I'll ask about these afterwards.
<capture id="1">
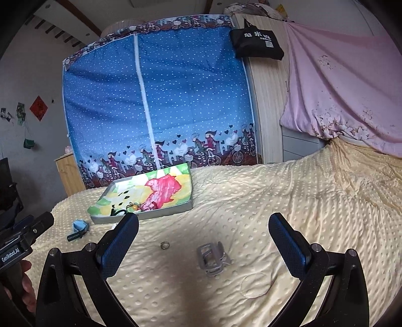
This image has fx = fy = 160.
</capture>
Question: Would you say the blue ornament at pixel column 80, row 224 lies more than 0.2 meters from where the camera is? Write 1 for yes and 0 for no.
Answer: 1

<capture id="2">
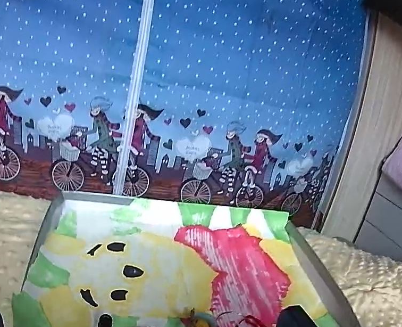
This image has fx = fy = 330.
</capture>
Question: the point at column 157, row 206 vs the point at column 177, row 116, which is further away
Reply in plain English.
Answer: It would be the point at column 177, row 116.

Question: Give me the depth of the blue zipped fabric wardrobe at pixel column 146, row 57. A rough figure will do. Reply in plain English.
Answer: 0.83 meters from the camera.

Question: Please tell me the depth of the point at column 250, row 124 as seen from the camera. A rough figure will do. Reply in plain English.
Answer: That's 0.95 meters.

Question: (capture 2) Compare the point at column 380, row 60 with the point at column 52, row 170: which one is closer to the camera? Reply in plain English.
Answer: The point at column 52, row 170 is nearer the lens.

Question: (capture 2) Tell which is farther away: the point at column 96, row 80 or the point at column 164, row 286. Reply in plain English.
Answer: My answer is the point at column 96, row 80.

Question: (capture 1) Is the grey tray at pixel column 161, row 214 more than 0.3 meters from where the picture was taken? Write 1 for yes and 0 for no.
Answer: 1

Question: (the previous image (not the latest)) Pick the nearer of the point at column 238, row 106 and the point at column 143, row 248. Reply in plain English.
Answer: the point at column 143, row 248

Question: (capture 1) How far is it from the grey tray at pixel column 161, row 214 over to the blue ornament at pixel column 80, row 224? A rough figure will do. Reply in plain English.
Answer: Somewhere around 0.29 meters.

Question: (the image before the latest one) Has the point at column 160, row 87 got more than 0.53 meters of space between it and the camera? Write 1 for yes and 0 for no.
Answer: 1

